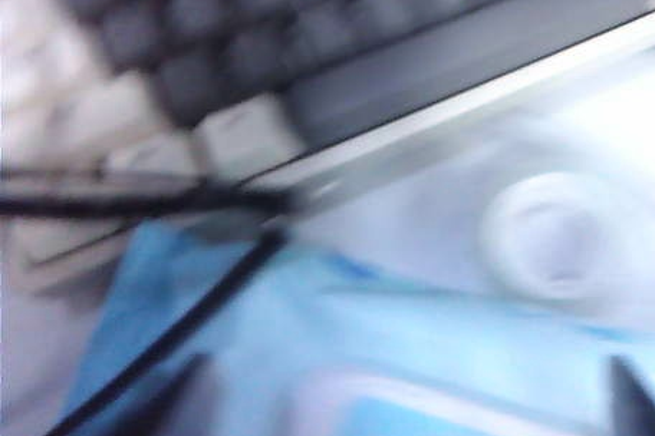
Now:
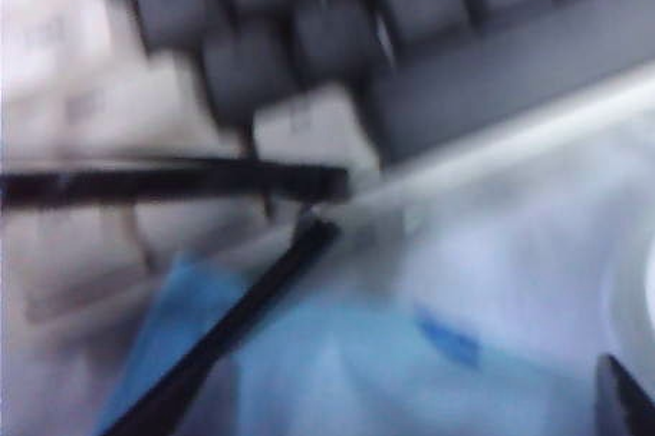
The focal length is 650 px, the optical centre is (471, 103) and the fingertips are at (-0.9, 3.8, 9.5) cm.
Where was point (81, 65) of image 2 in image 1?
[60, 81]
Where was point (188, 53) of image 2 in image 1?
[149, 71]
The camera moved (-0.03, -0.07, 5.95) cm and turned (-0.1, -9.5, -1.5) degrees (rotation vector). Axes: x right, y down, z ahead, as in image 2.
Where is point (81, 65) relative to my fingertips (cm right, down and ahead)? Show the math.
Match in image 1: (60, 81)
Lens distortion: small
With the camera's turn undone = (60, 81) rotated by (0.1, 9.5, 1.5) degrees = (198, 73)
Shift in x = 198 − 81 = 117 px
Pixels from centre = 198 − 471 = -273 px
Depth = (focal length × move right − pixels from centre × move ahead) ÷ shift = (650 × (-0.03) − (-273) × 5.95) ÷ 117 = (-19.5 − (-1624.35)) ÷ 117 = 1604.85 ÷ 117 = 13.7 cm
Right of the camera = (x − centre x) × depth ÷ focal length = (81 − 471) × 13.7 ÷ 650 = -8.2 cm
Down from the camera = (y − centre y) × depth ÷ focal length = (65 − 103) × 13.7 ÷ 650 = -0.8 cm
Offset = (right, down, depth) − fingertips = (-8.2, -0.8, 13.7) − (-0.9, 3.8, 9.5) = (-7.3, -4.6, 4.2) cm
Is that point where the fingertips would close? no
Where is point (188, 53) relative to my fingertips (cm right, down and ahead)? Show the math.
Match in image 1: (149, 71)
Lens distortion: small
With the camera's turn undone = (149, 71) rotated by (0.1, 9.5, 1.5) degrees = (275, 65)
Shift in x = 275 − 188 = 87 px
Pixels from centre = 275 − 471 = -196 px
Depth = (focal length × move right − pixels from centre × move ahead) ÷ shift = (650 × (-0.03) − (-196) × 5.95) ÷ 87 = (-19.5 − (-1166.2)) ÷ 87 = 1146.7 ÷ 87 = 13.2 cm
Right of the camera = (x − centre x) × depth ÷ focal length = (188 − 471) × 13.2 ÷ 650 = -5.7 cm
Down from the camera = (y − centre y) × depth ÷ focal length = (53 − 103) × 13.2 ÷ 650 = -1.0 cm
Offset = (right, down, depth) − fingertips = (-5.7, -1.0, 13.2) − (-0.9, 3.8, 9.5) = (-4.8, -4.8, 3.7) cm
Is that point where the fingertips would close? no
